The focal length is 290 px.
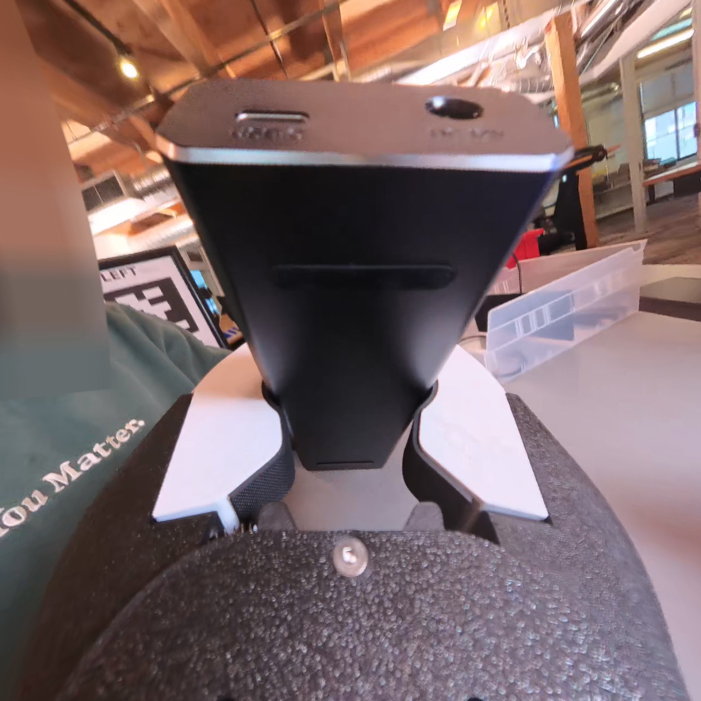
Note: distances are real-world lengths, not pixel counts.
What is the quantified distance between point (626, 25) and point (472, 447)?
6.534 metres

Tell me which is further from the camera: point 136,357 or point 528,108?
point 136,357

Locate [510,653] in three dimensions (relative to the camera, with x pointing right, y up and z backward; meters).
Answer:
(0.022, -0.041, -0.040)

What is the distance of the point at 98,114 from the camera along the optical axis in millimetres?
2951

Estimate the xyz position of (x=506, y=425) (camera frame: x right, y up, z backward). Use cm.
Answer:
(4.2, -2.0, -7.9)

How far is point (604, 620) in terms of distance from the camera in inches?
1.80

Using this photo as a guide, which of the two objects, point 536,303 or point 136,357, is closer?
point 136,357

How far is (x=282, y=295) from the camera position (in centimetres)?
5.4

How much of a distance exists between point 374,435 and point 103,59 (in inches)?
170.01

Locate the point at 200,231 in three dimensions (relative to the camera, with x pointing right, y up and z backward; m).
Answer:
(-0.022, 0.018, -0.043)

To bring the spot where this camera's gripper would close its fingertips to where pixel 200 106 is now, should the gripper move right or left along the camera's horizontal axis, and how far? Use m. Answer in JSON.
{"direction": "left", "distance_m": 0.020}

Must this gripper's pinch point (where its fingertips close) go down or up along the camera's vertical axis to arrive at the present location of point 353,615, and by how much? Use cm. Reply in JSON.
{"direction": "down", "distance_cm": 4.7}

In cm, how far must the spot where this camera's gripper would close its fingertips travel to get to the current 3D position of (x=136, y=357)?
30.6

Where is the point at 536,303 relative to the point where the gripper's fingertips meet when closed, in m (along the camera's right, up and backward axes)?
(0.229, 0.050, -0.218)

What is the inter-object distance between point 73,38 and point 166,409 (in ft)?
12.984

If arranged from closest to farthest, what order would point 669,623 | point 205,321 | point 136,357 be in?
point 669,623, point 136,357, point 205,321

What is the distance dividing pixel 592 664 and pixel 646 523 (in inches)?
8.21

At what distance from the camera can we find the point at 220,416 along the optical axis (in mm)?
82

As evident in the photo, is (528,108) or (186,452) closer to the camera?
(528,108)

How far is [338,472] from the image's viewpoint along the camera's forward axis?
12.65 inches

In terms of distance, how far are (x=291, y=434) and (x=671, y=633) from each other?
19.4 cm

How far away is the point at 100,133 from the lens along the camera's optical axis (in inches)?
124.13

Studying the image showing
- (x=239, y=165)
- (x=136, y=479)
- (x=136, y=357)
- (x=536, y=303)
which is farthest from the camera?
(x=536, y=303)

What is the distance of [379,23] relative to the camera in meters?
3.359

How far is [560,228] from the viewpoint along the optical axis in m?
3.260

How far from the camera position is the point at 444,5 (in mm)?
3104

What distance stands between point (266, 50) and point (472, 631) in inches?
187.19
